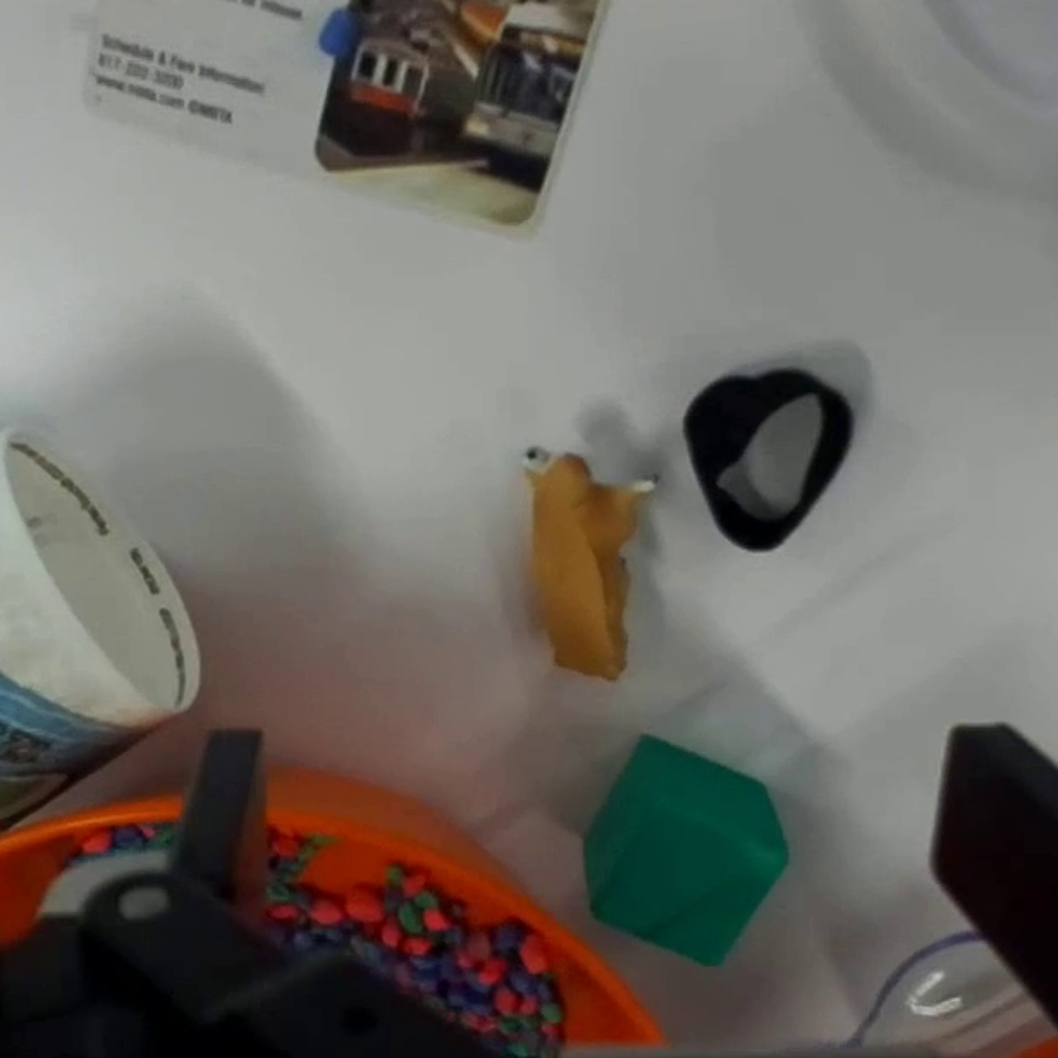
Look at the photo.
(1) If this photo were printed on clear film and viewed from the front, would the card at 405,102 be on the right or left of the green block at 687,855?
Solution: left
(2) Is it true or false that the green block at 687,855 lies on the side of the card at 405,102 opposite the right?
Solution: false
